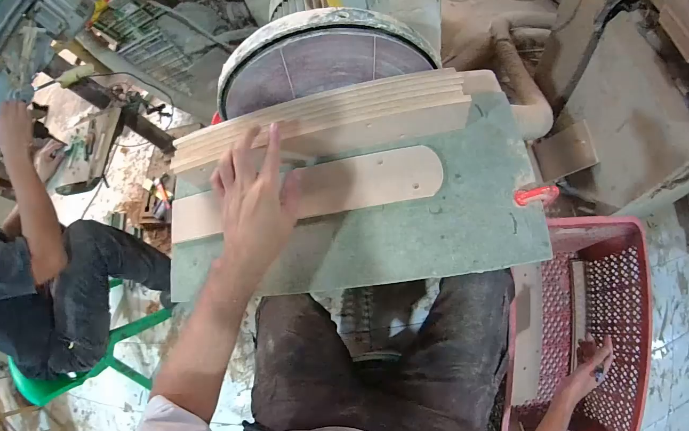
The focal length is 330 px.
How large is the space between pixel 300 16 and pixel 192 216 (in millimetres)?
303

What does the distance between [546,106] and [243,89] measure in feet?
2.18

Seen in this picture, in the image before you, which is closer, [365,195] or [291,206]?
[291,206]

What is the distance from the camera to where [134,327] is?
876mm

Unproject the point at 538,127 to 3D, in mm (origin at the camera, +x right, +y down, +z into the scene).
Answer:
(382, -177, 544)

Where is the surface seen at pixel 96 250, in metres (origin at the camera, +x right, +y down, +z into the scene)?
(-0.553, 0.068, 0.580)

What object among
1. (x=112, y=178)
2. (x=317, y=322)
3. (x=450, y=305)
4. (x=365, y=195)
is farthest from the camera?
(x=112, y=178)

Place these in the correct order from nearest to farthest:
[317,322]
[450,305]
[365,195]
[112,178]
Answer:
[365,195] < [450,305] < [317,322] < [112,178]

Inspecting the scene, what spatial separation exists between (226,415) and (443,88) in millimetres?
1123

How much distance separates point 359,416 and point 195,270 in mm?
309

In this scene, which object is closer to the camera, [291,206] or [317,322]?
[291,206]

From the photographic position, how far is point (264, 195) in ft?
1.04

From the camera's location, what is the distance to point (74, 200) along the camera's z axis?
1317 millimetres

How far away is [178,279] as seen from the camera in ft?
1.35

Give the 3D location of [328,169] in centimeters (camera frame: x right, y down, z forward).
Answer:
(-2.0, -5.7, 40.9)

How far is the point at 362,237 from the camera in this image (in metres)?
0.39

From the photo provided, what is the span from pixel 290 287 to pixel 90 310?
0.61 meters

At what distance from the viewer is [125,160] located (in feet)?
4.36

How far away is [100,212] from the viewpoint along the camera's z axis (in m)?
1.31

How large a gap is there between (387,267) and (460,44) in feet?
3.74

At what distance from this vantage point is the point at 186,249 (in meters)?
0.42

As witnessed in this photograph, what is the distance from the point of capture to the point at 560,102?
0.94 m
